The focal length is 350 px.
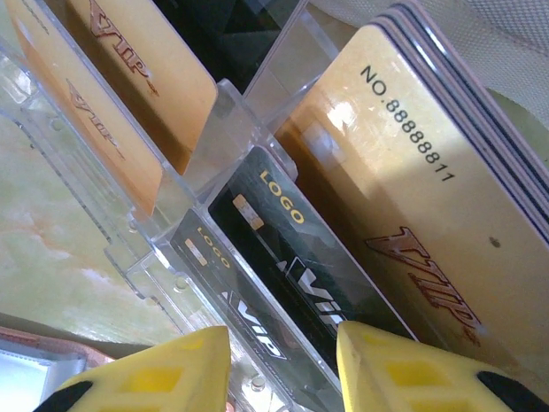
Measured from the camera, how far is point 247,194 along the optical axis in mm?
89

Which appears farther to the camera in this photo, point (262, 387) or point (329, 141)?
point (262, 387)

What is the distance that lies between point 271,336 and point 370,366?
2.11 inches

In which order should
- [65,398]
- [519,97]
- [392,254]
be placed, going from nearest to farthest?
[65,398]
[392,254]
[519,97]

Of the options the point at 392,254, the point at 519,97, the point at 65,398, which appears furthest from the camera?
the point at 519,97

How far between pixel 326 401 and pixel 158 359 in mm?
64

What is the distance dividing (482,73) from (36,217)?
220 mm

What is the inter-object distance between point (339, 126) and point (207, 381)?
5.8 centimetres

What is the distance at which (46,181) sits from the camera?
171 mm

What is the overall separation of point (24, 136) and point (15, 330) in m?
0.10

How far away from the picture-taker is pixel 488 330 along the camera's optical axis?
7.3 centimetres

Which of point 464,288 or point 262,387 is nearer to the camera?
point 464,288

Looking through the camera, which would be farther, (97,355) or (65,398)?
(97,355)

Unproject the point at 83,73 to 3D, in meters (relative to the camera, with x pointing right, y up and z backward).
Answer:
(-0.056, 0.039, -0.100)

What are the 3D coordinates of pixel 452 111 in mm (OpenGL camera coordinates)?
(29, 15, -56)

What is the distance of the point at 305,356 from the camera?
0.345 feet

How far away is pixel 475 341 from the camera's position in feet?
0.25

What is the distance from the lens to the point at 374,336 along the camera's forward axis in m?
0.08

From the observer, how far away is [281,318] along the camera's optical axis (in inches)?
4.09

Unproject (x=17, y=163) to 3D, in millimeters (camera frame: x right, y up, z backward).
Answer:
(-128, 21, -171)

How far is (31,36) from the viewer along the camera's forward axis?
11.8 cm

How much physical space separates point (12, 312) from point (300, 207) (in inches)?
6.81

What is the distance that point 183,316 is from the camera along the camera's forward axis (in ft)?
0.56
